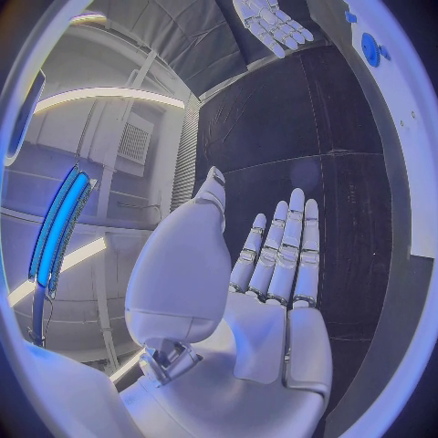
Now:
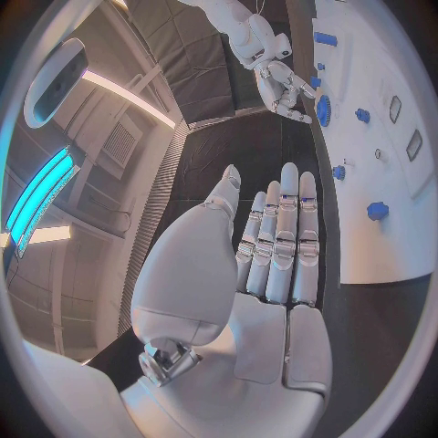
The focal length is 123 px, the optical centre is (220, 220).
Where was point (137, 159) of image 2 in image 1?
[154, 151]
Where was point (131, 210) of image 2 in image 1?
[159, 202]
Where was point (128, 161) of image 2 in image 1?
[146, 156]
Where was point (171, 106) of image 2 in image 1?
[175, 87]
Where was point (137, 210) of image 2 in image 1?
[165, 200]
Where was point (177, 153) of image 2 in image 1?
[193, 131]
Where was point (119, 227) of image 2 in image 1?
[152, 221]
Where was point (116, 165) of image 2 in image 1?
[135, 164]
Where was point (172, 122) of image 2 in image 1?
[180, 102]
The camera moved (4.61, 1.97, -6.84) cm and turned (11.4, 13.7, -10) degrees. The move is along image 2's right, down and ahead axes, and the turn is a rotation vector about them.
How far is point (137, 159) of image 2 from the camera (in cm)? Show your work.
Same point in image 1: (154, 151)
Lens distortion: too large to triangulate
Estimated depth ~ 172.5 cm
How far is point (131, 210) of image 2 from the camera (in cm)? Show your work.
Same point in image 1: (159, 202)
Lens distortion: too large to triangulate
Estimated depth ~ 158.1 cm
